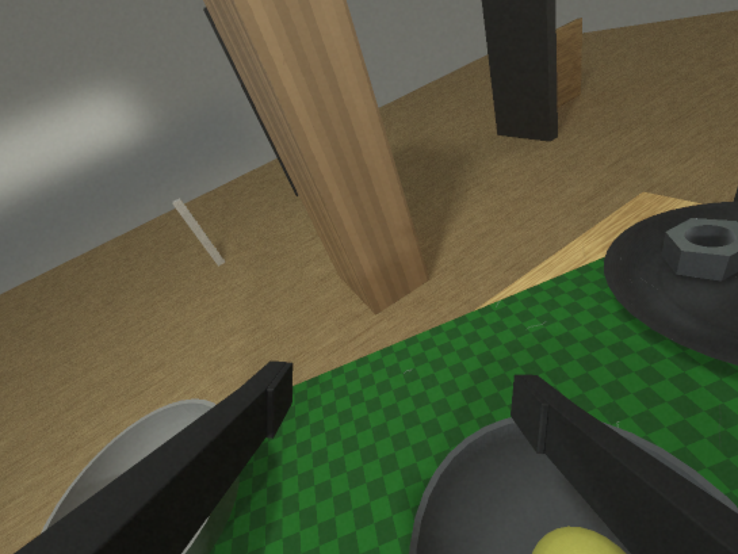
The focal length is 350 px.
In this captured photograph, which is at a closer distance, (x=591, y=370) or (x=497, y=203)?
(x=591, y=370)

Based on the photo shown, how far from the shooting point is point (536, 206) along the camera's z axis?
5.760 feet

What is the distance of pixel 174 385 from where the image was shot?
161.7cm

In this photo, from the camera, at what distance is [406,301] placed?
1533 millimetres

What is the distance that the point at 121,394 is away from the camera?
1.692 m

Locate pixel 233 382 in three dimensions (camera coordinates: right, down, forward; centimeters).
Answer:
(-57.1, 44.6, 150.0)

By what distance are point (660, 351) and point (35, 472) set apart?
2142mm

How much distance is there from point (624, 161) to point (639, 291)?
2042 mm

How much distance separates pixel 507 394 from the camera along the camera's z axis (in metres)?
0.218

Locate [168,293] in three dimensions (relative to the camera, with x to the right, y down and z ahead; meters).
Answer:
(-1.339, 0.108, 2.377)

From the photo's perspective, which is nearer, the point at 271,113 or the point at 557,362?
the point at 557,362

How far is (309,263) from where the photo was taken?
2.066 m

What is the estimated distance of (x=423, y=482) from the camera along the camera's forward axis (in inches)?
7.69

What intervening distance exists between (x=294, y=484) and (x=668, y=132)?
2.533 meters

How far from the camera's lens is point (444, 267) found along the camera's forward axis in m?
1.625

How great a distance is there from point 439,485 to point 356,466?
6.7 centimetres

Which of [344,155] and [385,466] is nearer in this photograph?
[385,466]
